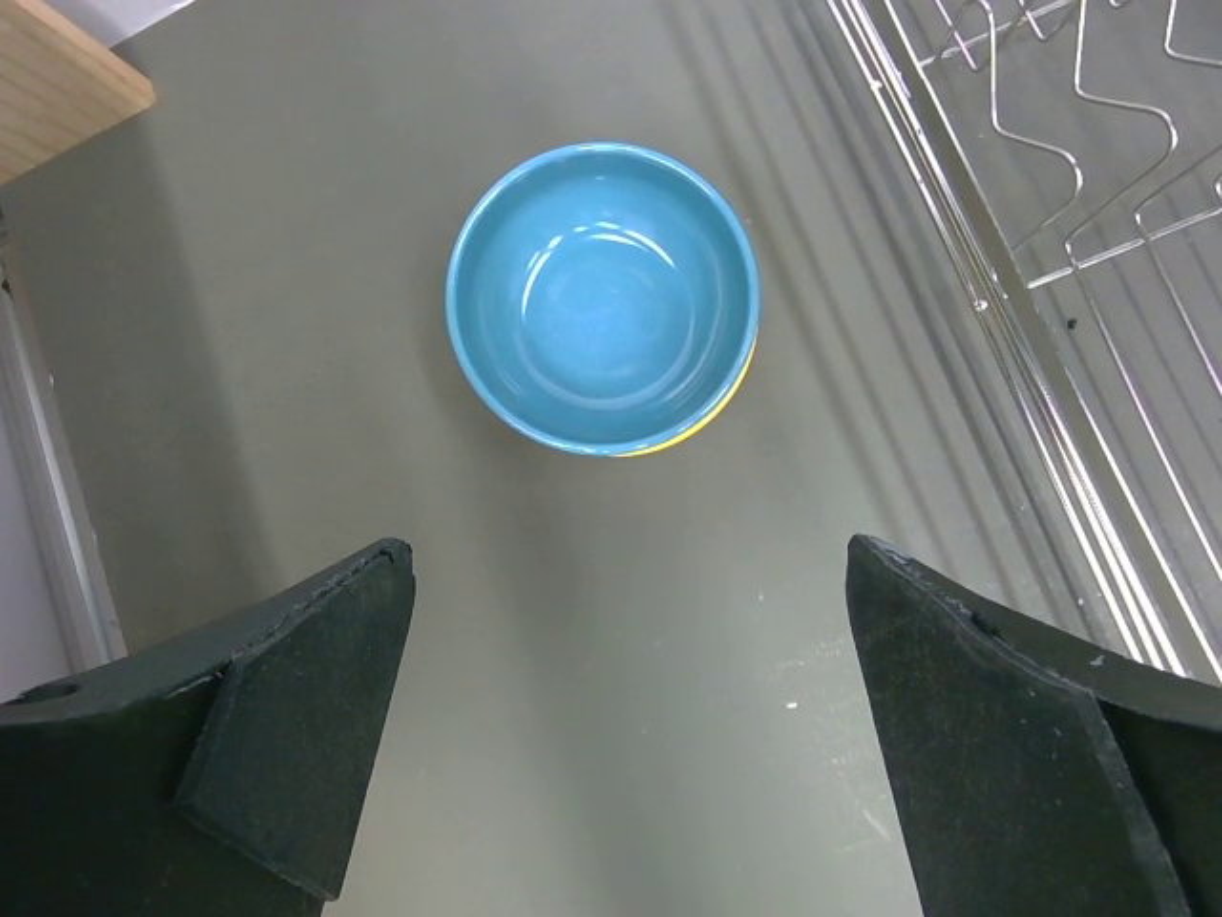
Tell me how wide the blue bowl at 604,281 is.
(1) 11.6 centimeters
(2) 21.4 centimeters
1
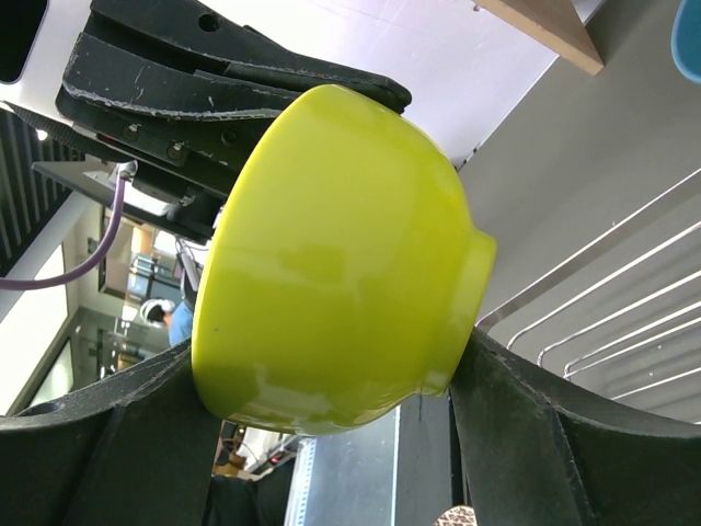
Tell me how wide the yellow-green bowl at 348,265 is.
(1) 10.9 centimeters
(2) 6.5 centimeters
2
